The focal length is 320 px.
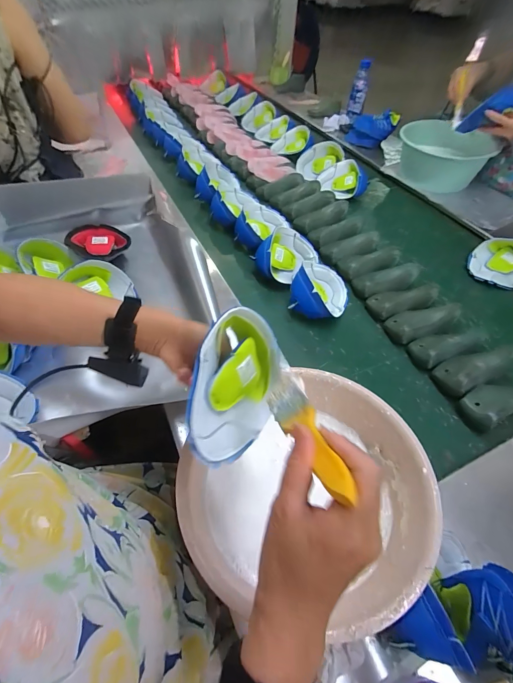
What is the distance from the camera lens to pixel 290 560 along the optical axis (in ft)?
0.633

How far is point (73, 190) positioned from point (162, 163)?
558 mm

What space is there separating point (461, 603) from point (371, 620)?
159 mm

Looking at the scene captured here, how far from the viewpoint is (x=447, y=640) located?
1.089 feet

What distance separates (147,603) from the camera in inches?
9.44

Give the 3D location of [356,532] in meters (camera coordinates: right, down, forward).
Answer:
(0.058, 0.114, 0.182)

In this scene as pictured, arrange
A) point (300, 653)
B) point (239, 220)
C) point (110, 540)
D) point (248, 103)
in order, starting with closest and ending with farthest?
point (300, 653) → point (110, 540) → point (239, 220) → point (248, 103)

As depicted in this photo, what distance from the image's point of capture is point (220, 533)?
1.303ft

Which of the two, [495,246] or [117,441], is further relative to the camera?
[495,246]

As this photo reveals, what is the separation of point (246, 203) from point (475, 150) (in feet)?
2.597

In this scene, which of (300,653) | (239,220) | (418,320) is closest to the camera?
(300,653)

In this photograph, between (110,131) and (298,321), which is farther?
(110,131)

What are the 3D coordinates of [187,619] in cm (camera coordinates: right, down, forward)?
(-8.6, 34.7, 37.0)

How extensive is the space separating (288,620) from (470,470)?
48.3 cm

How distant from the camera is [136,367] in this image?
15.73 inches

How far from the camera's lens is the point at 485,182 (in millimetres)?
1186

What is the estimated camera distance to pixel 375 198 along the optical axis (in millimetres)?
1167

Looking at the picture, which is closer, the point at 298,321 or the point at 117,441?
the point at 117,441

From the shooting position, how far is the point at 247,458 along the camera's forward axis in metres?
0.478

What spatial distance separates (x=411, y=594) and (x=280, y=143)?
1527 mm

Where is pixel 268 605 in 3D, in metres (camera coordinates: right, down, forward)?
(0.007, 0.172, 0.195)

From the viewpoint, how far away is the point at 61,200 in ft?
2.742

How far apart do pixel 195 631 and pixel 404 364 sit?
61.3cm
